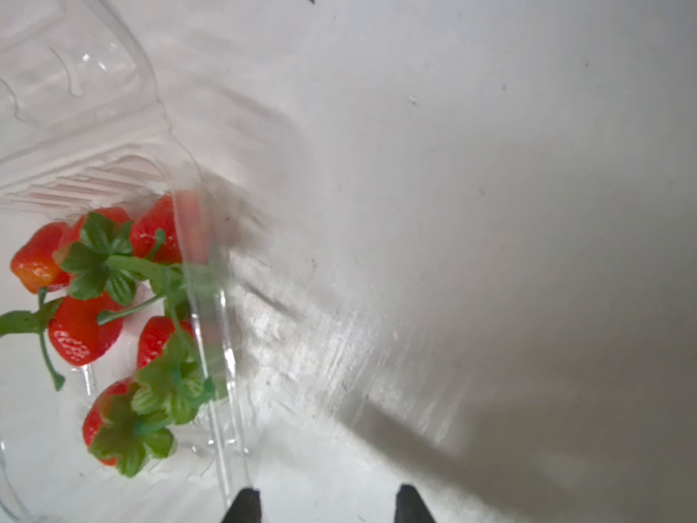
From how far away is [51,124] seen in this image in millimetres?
136

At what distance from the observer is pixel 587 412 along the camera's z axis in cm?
10.2

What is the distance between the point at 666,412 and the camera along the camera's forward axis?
0.323 feet

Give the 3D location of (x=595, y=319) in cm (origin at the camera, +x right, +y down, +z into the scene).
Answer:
(5.6, 1.3, 10.0)

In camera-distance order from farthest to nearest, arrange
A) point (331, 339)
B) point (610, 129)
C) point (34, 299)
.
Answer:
point (34, 299)
point (331, 339)
point (610, 129)

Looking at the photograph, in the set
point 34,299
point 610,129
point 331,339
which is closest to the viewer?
point 610,129

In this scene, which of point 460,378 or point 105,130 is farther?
point 105,130

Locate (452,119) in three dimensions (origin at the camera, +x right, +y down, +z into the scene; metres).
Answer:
(0.024, -0.031, 0.103)

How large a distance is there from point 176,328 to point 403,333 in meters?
0.07

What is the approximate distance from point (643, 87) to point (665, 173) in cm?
1.7

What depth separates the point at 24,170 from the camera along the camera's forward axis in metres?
0.14

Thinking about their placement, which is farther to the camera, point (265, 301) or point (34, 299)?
point (34, 299)

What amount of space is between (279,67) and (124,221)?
2.65 inches

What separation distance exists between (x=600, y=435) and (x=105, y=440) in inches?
5.49

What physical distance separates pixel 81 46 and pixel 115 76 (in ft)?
0.06

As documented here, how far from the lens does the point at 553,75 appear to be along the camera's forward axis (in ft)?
0.32

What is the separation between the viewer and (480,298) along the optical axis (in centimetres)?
10.6

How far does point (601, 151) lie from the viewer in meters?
0.10

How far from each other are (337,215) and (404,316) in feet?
0.10

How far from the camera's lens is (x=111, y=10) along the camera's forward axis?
0.410 feet

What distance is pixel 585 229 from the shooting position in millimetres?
99

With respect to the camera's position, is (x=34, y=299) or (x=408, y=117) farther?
(x=34, y=299)

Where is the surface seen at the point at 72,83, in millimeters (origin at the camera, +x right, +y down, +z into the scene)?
(-92, -55, 132)
